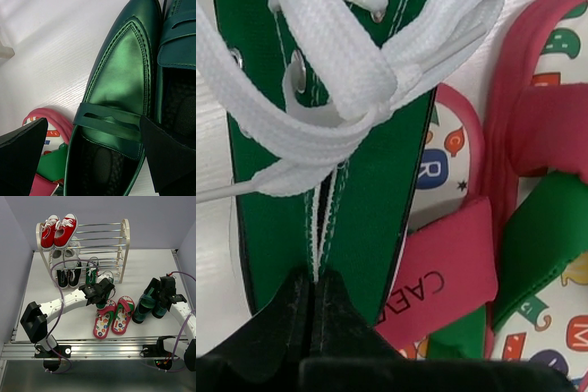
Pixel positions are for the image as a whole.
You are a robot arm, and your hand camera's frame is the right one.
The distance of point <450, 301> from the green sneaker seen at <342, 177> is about 8.9 cm.
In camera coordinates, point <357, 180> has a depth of 13.8 cm.
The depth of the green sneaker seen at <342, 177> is 13.5 cm.
